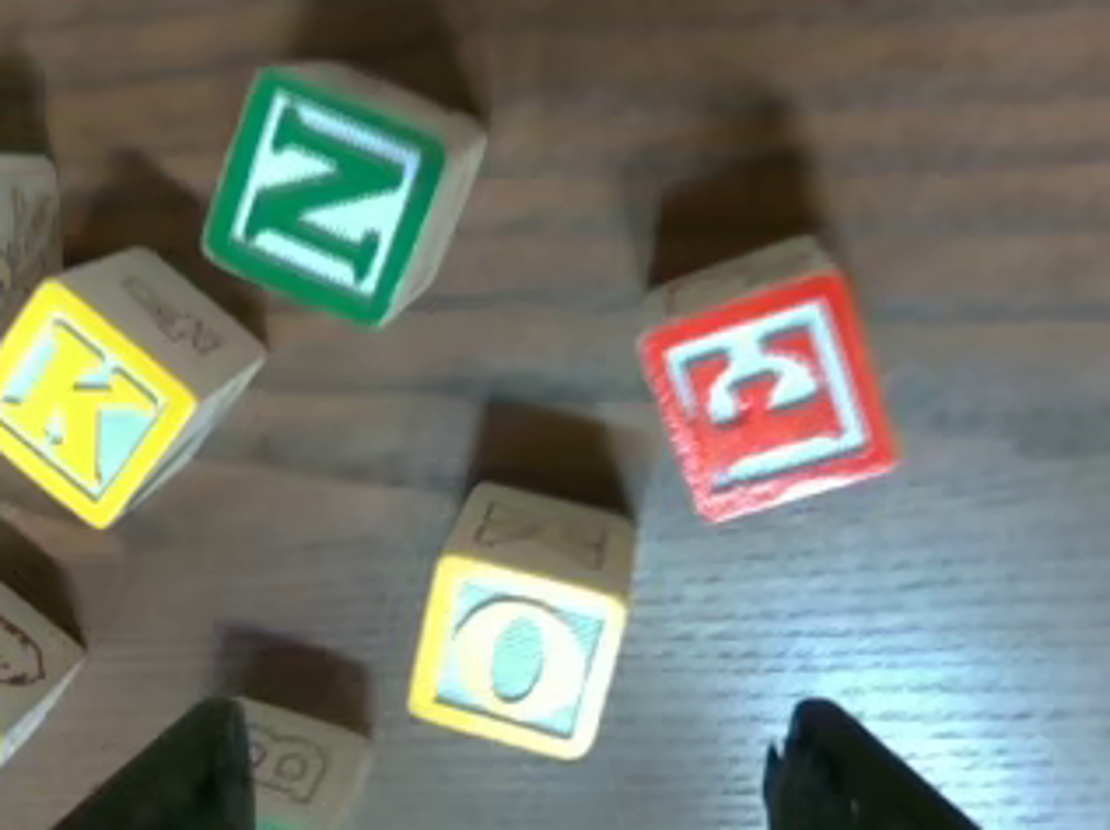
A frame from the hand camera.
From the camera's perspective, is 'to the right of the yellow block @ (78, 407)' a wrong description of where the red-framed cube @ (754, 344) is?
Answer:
no
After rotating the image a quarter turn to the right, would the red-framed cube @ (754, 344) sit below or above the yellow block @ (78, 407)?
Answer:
below
